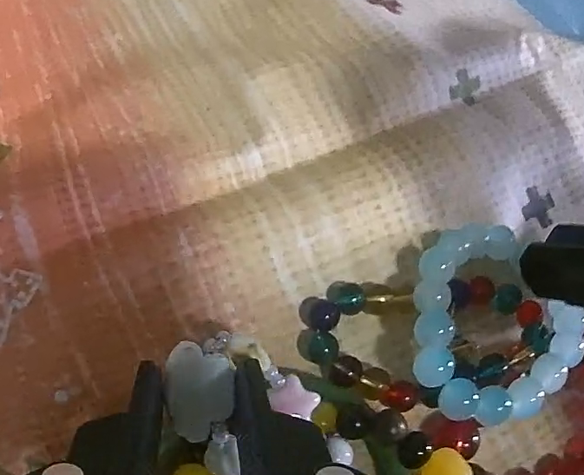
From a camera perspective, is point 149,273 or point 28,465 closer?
point 28,465

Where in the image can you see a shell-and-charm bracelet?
(200, 402)

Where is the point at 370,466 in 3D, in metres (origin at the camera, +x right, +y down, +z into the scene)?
(0.023, 0.061, 0.133)

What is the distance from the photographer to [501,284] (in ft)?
0.55

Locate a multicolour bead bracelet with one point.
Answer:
(325,319)

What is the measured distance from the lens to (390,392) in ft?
0.48

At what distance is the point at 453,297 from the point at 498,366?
0.088 feet

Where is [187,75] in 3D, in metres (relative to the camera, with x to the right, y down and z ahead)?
(-0.038, -0.062, 0.193)

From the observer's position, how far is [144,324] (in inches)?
5.77

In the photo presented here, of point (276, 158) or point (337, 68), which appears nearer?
point (276, 158)

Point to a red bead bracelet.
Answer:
[577,458]

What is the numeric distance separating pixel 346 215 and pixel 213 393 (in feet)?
0.26

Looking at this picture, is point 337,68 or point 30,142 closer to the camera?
point 30,142

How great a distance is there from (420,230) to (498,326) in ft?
0.13

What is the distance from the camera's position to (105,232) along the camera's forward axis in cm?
15.8

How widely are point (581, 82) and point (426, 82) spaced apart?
8.2cm

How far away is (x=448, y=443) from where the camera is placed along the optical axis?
141mm

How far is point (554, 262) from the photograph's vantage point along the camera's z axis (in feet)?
0.49

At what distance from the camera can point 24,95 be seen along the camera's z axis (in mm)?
182

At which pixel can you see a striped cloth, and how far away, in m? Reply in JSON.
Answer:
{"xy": [101, 42], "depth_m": 0.199}

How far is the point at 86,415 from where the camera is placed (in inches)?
5.18
